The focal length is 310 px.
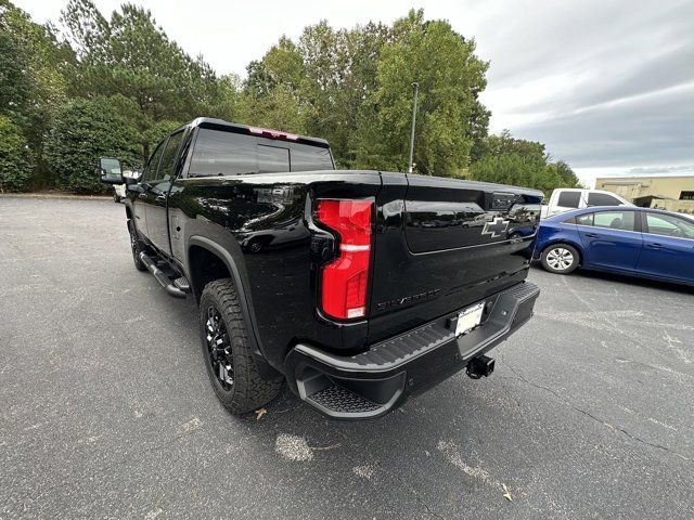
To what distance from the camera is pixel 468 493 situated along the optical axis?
166cm

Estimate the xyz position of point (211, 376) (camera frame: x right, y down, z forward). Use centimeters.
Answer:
(-96, 83, 223)

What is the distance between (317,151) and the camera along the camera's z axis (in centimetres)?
342

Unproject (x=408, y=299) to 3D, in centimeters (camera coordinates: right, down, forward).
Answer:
(29, 19, 150)

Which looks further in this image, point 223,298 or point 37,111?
point 37,111

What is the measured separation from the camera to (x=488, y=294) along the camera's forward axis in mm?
2107

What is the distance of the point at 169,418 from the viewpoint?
2029 millimetres

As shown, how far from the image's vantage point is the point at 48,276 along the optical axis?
4.57 m

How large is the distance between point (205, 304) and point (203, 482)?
1.04 metres

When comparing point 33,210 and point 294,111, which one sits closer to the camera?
point 33,210

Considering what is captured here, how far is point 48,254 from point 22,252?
456 mm

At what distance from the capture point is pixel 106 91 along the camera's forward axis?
55.6 ft

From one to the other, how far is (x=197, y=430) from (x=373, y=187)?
6.05 feet

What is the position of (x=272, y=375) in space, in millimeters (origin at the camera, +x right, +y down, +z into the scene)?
(-429, 666, 1801)

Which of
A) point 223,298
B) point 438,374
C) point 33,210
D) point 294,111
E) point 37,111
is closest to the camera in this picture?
point 438,374

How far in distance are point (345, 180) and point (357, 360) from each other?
742 millimetres

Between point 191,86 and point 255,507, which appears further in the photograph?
point 191,86

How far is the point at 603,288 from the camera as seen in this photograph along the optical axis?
530 centimetres

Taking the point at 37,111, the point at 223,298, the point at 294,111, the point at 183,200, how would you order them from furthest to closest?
1. the point at 294,111
2. the point at 37,111
3. the point at 183,200
4. the point at 223,298

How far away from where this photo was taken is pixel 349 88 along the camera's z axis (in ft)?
77.9

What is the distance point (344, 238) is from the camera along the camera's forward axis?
4.08ft

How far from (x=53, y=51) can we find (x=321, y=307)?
25921mm

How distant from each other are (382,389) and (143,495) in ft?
4.34
